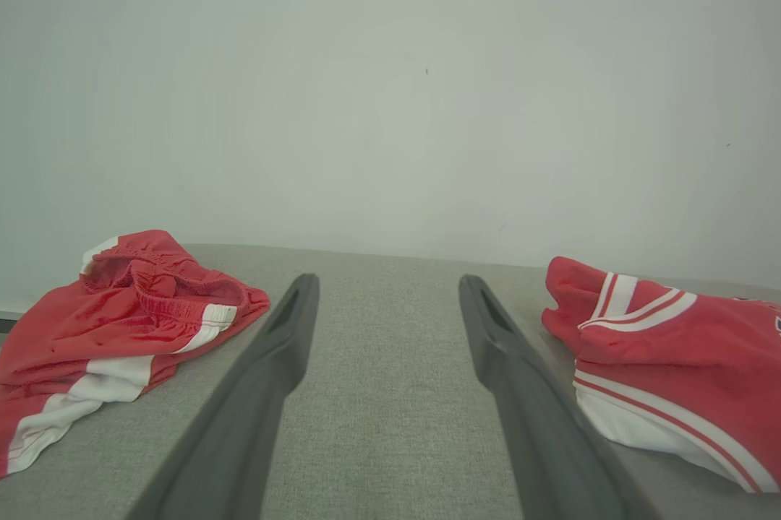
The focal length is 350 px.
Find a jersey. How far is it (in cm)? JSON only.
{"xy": [693, 369], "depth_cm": 22.8}
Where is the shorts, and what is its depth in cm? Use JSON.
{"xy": [114, 331], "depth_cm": 26.0}
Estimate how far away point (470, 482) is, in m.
0.214
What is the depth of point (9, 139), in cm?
58.0
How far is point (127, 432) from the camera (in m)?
0.223
